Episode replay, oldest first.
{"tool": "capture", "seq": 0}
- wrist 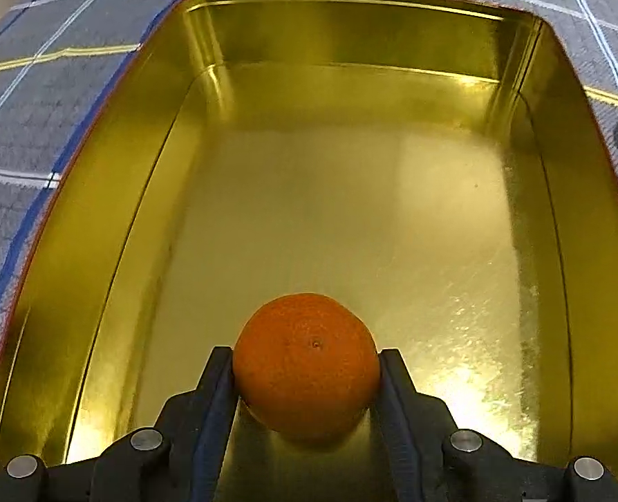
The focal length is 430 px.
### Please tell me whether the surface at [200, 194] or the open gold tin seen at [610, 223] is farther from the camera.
the surface at [200, 194]

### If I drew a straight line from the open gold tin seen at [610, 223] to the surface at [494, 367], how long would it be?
63 millimeters

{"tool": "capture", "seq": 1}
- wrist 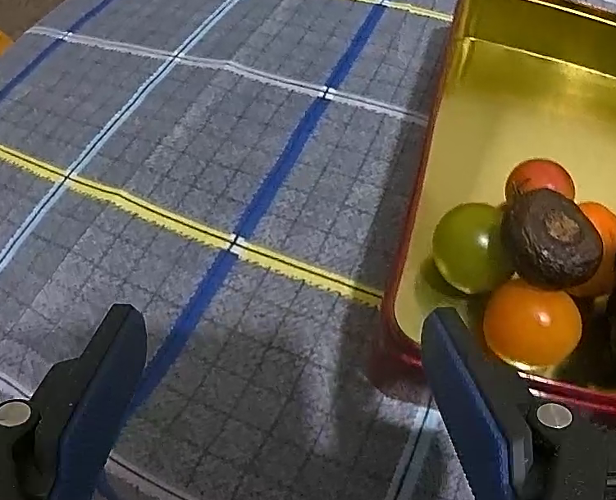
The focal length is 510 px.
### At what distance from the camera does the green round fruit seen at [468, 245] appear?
185 millimeters

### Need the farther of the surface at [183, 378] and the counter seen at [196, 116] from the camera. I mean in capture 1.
the counter seen at [196, 116]

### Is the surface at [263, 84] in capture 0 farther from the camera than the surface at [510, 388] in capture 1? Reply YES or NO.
YES

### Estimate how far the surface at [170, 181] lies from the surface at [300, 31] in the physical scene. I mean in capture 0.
95 millimeters

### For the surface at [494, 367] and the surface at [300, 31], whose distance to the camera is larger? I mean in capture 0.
the surface at [300, 31]

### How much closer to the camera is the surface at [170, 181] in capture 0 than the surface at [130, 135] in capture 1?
84 millimeters

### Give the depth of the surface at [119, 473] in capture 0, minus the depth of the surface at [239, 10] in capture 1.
-261 millimeters

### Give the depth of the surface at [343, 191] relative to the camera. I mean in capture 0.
170 millimeters

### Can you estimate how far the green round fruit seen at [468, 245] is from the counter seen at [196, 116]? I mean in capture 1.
164 millimeters

